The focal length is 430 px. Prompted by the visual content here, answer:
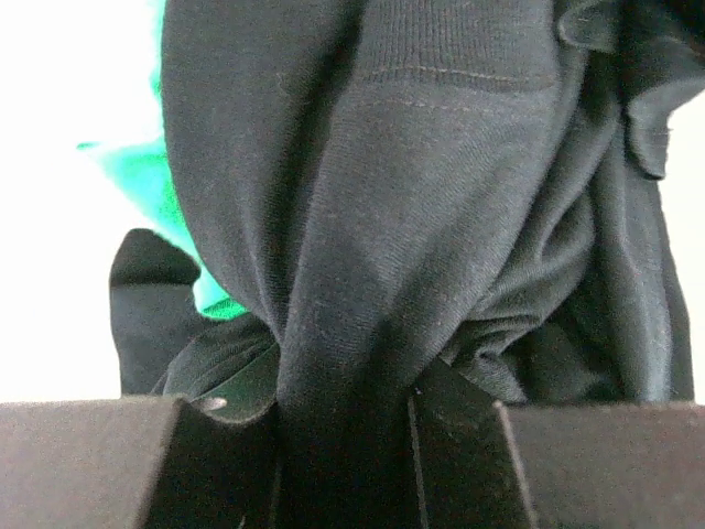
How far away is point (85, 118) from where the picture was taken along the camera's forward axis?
0.588 ft

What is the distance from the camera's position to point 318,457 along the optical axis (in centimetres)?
8.5

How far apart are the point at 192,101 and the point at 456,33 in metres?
0.07

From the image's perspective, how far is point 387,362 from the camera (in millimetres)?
87

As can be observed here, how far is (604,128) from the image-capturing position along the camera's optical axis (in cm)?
13.9

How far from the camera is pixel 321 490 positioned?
0.09m

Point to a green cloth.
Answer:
(144, 176)

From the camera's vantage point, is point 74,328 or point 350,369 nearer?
point 350,369

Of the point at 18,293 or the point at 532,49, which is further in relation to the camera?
the point at 18,293

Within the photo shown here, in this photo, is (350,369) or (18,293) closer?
(350,369)

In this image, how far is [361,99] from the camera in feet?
0.29

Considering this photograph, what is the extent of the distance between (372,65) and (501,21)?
0.100 ft

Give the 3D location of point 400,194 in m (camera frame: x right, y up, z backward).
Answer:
(0.009, 0.015, -0.086)

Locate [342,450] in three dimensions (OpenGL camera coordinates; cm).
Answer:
(-0.3, -3.7, -8.6)

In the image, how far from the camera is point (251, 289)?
113 mm

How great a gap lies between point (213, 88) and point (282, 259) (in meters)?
0.05

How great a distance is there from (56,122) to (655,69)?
227mm

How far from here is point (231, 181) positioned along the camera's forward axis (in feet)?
0.36
